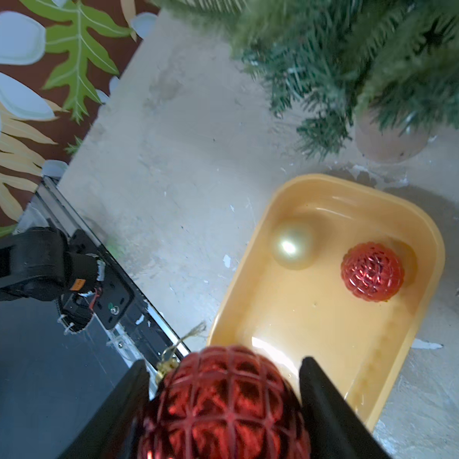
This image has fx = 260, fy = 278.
1. The gold bauble near (292, 236): how wide, in m? Roughly is fine.
approx. 0.05 m
2. How far is the glittery red ornament near (371, 270) to the gold bauble near (292, 236), in m? Roughly is fine.
approx. 0.08 m
3. In this image, which is closer: the glittery red ornament near (371, 270) or the yellow tray near (292, 314)?
the glittery red ornament
